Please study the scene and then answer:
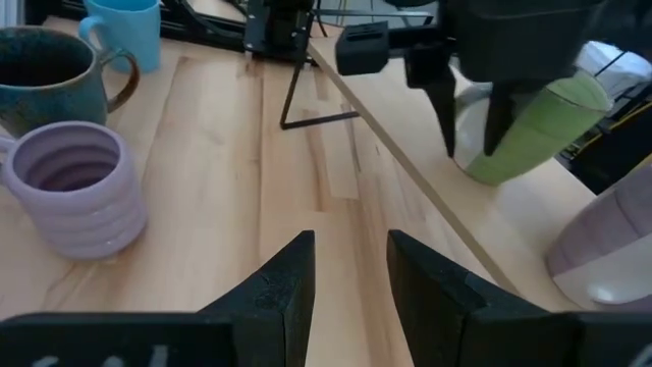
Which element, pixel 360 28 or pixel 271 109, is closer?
pixel 360 28

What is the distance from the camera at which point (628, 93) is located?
2.20 metres

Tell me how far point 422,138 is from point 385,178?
0.17 meters

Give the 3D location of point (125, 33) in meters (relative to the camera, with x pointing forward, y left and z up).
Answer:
(0.433, 0.263, 0.203)

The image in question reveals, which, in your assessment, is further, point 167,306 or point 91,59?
point 91,59

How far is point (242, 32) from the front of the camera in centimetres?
61.0

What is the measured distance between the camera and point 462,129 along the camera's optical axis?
298 mm

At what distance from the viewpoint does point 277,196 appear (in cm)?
42.1

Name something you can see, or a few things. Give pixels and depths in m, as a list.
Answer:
- green mug (535, 128): 0.244 m

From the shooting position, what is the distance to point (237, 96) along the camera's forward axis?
1.704 ft

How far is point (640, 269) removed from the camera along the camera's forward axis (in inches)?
7.95

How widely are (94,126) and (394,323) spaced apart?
349 millimetres

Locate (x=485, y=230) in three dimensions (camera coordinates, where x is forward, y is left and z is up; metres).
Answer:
(0.279, -0.137, -0.038)

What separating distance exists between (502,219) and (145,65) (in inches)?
20.06

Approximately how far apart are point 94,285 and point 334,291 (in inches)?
9.17

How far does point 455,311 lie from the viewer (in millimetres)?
64

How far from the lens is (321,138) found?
0.51 m

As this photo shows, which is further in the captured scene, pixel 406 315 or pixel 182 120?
pixel 182 120
